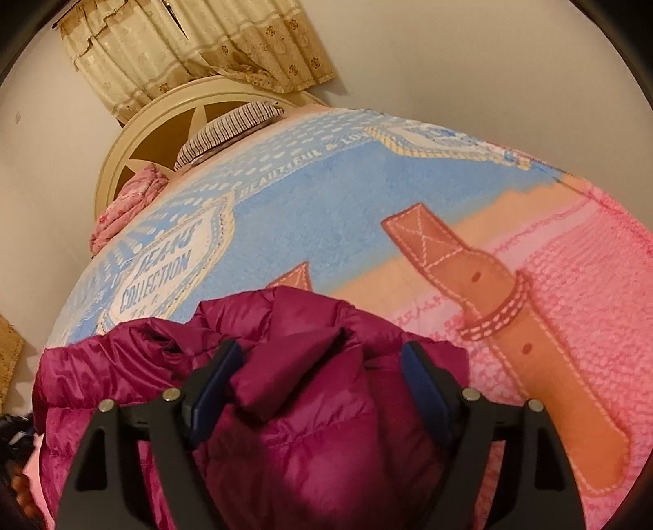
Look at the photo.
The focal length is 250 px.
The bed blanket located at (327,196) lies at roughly twenty-nine centimetres from the camera.
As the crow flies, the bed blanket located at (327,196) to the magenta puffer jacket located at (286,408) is twenty-four centimetres.
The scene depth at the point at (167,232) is forty-six centimetres.
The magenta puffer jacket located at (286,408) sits ten centimetres from the camera.
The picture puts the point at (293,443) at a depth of nine centimetres.
